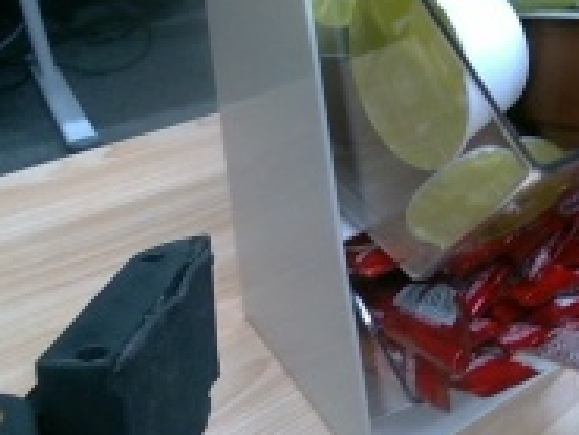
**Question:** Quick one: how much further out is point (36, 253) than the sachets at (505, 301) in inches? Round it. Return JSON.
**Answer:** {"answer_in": 7}

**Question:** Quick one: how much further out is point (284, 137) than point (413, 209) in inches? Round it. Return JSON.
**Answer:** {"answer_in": 2}

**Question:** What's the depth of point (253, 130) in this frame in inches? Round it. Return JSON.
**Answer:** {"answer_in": 11}

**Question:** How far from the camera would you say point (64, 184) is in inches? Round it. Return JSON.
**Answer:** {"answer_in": 19}

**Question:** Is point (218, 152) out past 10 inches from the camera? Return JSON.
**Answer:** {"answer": true}

